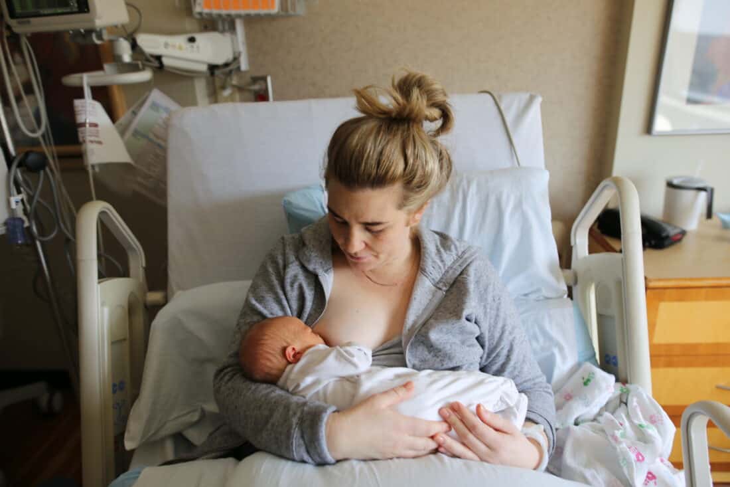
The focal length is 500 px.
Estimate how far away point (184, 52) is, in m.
1.631
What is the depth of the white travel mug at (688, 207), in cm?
169.2
